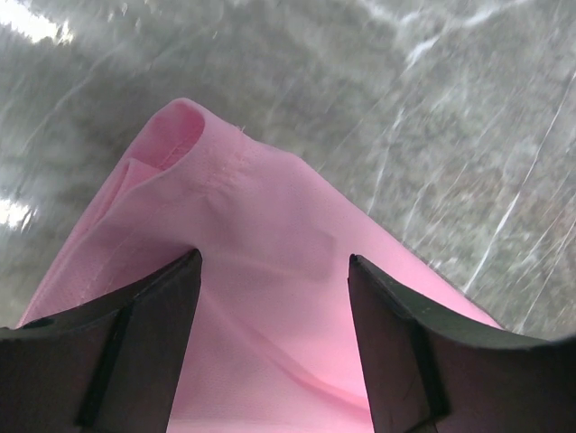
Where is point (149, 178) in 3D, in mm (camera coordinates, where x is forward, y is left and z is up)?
(132, 52, 14)

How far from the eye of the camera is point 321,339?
0.637ft

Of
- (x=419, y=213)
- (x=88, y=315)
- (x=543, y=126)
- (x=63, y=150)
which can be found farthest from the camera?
(x=543, y=126)

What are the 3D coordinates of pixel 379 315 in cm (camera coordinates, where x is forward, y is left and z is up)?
(9.9, -2.6, -2.8)

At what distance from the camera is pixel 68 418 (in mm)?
66

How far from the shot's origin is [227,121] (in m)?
0.139

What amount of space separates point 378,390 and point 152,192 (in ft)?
0.338

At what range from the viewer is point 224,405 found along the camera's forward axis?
175 millimetres

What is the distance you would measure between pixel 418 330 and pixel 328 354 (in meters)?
0.139

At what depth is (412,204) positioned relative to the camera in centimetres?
20.1

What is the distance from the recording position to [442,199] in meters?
0.211

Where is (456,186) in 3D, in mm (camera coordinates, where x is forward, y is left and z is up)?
(213, -102, 18)

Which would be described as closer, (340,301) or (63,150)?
(63,150)

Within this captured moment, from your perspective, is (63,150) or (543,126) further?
(543,126)

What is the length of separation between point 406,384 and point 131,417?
0.220ft

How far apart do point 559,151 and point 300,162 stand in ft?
0.689

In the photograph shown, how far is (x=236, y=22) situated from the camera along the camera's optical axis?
0.129 meters

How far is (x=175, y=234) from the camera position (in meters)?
0.143

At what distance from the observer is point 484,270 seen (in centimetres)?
25.9

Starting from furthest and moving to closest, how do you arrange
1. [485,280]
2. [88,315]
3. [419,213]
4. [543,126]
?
[485,280] → [543,126] → [419,213] → [88,315]

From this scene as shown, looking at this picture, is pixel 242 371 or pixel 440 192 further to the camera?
pixel 440 192

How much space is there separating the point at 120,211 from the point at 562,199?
0.312 m

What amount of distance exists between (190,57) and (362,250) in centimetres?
12.6
